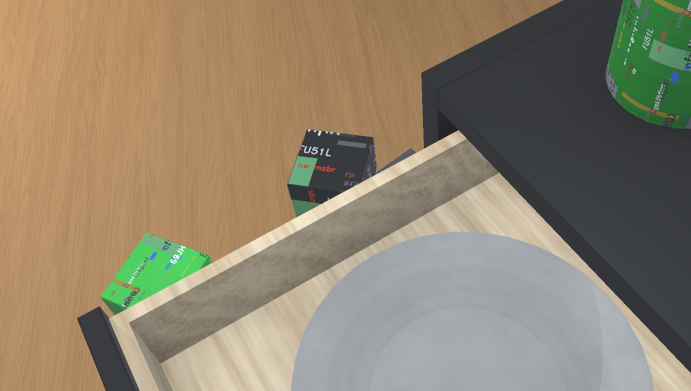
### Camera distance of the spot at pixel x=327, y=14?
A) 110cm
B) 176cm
A

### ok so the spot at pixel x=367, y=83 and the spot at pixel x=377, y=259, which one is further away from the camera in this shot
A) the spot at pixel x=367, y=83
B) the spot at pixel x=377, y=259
A

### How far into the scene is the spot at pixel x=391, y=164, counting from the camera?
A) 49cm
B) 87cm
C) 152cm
B

